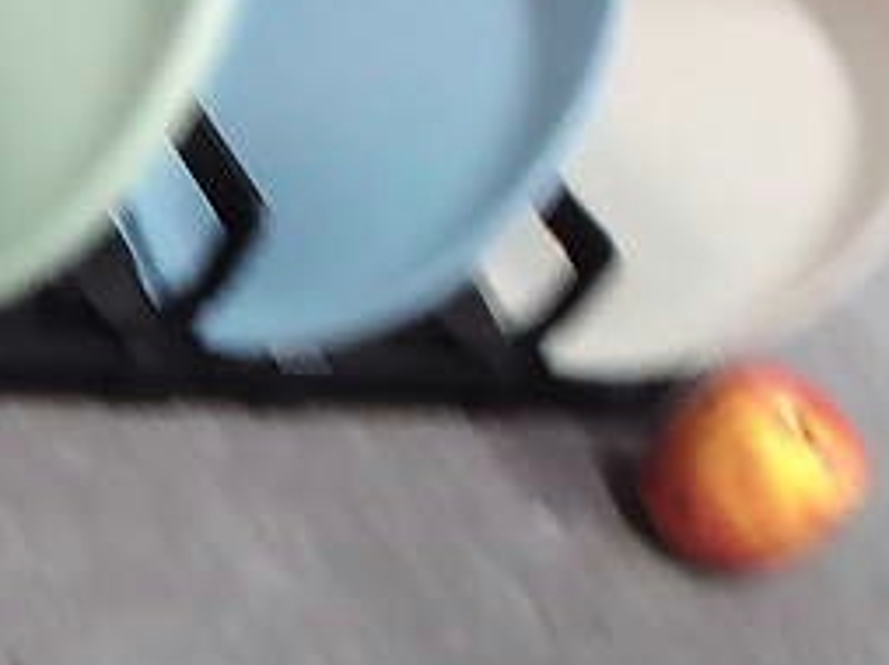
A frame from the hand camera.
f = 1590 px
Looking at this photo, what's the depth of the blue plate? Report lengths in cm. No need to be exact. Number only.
53
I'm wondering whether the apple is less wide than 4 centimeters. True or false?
False.
